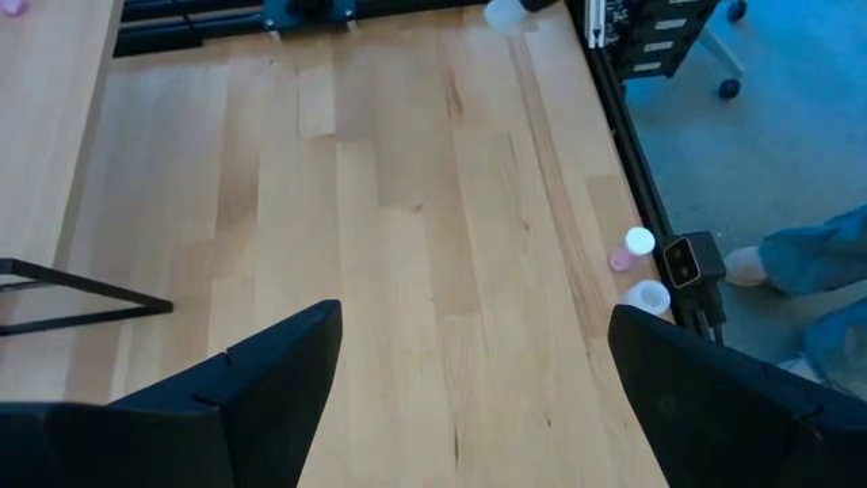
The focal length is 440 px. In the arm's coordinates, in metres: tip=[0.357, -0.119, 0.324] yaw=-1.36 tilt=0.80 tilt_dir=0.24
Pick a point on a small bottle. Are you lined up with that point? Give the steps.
Small bottle: at (640, 241)
Where the gripper would land if it went straight down: (459, 423)
Error right in the picture ≈ 0.169 m
Error up in the picture ≈ 0.150 m
Picture right, in the arm's axes = (cos(yaw), sin(yaw)) = (cos(-1.36), sin(-1.36)) = (0.209, -0.978)
Picture up, in the arm's axes = (-sin(yaw), cos(yaw)) = (0.978, 0.209)
Move = error right × picture right + error up × picture up = 0.169 × (0.209, -0.978) + 0.150 × (0.978, 0.209) = (0.182, -0.134) m
New position = tip + move = (0.357, -0.119) + (0.182, -0.134) = (0.539, -0.253) m
Length of the move = √(0.182² + (-0.134)²) = 0.226 m
Lined up (within 0.02 m)? 0.226 ≥ 0.02, so no
